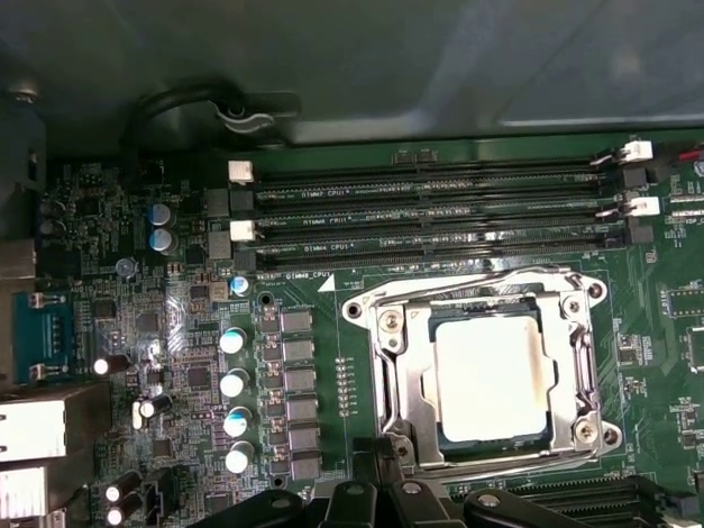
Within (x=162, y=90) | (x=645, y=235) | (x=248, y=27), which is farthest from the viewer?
(x=645, y=235)

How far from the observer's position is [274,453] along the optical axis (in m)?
0.16

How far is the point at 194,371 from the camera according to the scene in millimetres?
159

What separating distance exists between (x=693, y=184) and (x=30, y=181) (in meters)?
0.23

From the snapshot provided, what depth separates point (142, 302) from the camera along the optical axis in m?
0.16

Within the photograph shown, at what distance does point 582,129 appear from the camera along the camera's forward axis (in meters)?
0.17

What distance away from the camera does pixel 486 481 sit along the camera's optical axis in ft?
0.53

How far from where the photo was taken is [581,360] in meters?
0.16

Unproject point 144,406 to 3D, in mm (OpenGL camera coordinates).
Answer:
(-69, -47, -146)

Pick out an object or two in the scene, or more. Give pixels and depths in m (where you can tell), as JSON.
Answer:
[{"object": "cpu cover", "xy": [405, 373], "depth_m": 0.158}, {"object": "thin wire lever", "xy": [476, 281]}]

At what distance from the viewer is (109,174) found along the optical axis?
0.537ft

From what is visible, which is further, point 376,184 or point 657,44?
point 376,184

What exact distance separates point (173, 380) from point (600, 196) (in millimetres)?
174

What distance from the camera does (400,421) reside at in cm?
15.9

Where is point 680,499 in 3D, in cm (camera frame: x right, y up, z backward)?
(11.2, -8.0, -14.9)

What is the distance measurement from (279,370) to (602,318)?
125 millimetres

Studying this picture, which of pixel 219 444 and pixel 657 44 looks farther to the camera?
pixel 219 444

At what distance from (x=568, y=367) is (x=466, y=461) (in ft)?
0.17
